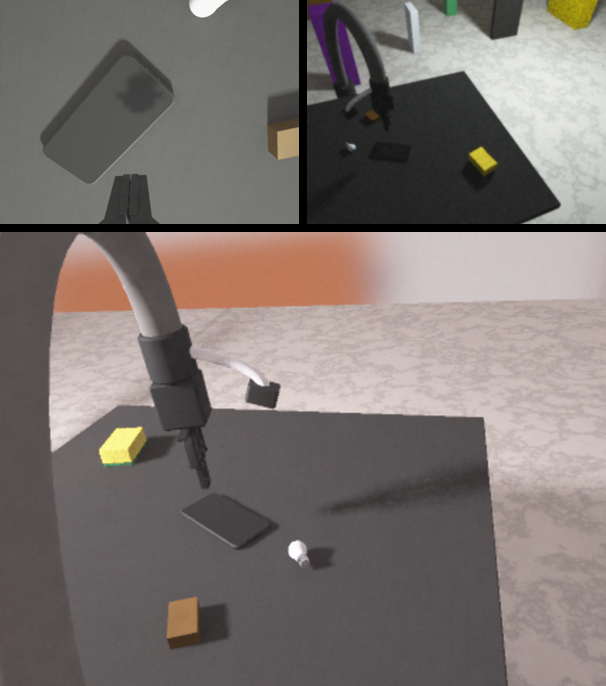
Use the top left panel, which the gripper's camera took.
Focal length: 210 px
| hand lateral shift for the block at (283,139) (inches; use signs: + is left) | -6.0 |
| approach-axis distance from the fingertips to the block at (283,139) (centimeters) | 6.6 |
